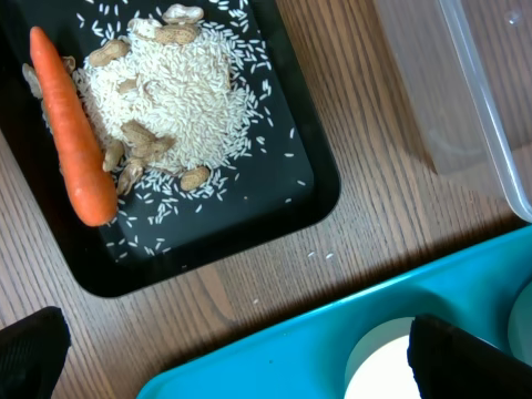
Input: gripper close to the carrot: should it move right or left to back off? Format: JSON
Output: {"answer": "right"}
Input: so is the black tray at pixel (244, 221) more than 3 in from the fingertips in a straight line or what? Format: JSON
Output: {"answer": true}
